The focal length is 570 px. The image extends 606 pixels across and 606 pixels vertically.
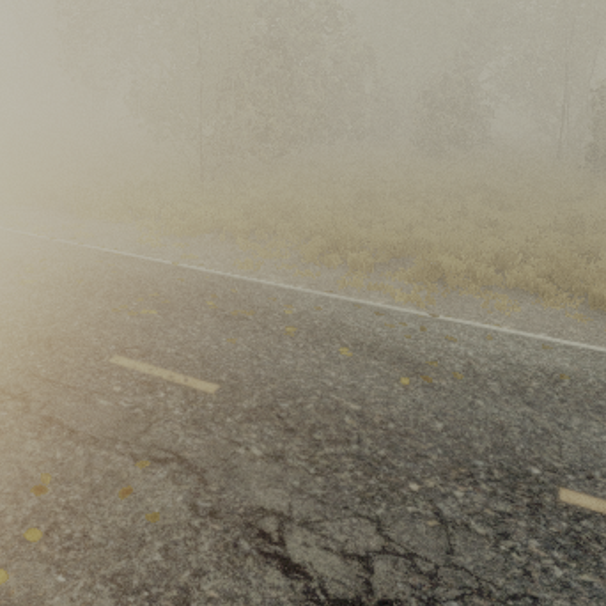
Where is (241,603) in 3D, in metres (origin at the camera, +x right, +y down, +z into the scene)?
(-0.44, 2.03, 4.28)

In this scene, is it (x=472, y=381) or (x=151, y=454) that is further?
(x=472, y=381)

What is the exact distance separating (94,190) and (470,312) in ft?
38.4

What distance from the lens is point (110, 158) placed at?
21.0m

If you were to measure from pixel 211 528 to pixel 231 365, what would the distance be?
2526mm

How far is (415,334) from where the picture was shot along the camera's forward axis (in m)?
8.39

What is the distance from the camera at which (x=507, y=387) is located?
7.10 metres

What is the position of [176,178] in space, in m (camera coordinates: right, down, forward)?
(-4.35, -4.30, 18.73)

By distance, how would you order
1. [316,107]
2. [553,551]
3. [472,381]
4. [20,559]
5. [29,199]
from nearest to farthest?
[20,559]
[553,551]
[472,381]
[29,199]
[316,107]

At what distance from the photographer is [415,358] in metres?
7.63

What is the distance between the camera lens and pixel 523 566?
15.4 ft

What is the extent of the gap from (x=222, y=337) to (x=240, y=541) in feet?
11.3

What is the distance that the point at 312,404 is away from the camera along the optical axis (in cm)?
646

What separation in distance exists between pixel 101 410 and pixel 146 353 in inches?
49.4

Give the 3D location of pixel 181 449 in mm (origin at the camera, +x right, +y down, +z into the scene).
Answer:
(-1180, 1362, 5656)

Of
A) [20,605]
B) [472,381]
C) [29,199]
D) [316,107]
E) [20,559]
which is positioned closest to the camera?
[20,605]

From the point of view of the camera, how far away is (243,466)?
18.0 feet

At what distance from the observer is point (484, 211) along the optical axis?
15364 millimetres

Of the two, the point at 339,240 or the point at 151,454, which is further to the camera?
the point at 339,240

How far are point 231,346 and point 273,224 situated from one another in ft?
21.4

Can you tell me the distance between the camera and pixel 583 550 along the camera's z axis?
4886 mm

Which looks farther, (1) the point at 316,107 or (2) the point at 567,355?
(1) the point at 316,107

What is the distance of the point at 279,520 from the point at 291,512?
13cm
